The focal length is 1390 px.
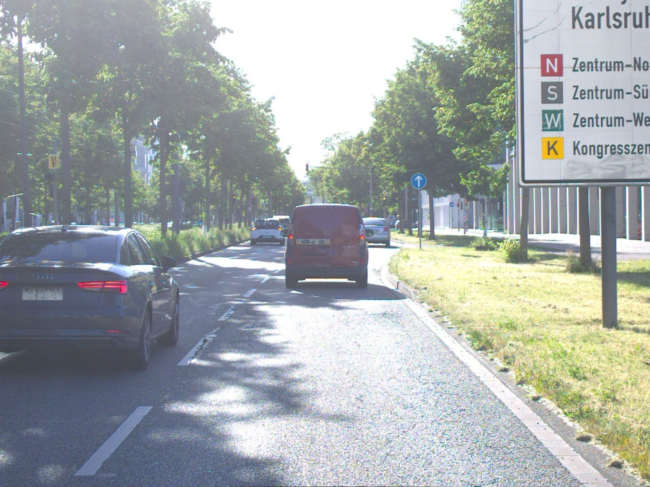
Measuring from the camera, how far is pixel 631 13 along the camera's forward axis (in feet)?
57.5

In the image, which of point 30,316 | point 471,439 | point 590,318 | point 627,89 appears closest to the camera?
point 471,439

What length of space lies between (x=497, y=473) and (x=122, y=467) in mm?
2351

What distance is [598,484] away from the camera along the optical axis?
27.0ft

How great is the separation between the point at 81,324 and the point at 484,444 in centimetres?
407

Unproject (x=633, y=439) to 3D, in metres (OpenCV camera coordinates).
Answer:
(2.06, 1.30, 9.25)

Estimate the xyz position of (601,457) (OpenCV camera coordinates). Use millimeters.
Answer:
(1790, 1379, 9011)

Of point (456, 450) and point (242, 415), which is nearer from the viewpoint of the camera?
point (456, 450)

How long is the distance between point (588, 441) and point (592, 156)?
344 inches

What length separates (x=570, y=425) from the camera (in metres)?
10.4

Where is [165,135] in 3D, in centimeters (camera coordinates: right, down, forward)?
(-579, -391, 5072)

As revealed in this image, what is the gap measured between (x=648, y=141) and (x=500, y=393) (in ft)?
20.7

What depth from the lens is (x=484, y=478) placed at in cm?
850

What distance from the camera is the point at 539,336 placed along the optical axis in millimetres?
17288

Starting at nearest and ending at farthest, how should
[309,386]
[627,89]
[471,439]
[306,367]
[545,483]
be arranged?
1. [545,483]
2. [471,439]
3. [309,386]
4. [306,367]
5. [627,89]

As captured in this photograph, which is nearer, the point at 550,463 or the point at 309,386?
the point at 550,463

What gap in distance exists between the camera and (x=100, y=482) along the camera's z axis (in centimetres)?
830

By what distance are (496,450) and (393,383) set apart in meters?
3.61

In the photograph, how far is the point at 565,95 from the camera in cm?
1756

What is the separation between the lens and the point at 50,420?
10.6 metres

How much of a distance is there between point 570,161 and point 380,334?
3.38 m

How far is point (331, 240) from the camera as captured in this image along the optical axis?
28.4m

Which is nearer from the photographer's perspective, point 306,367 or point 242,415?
point 242,415
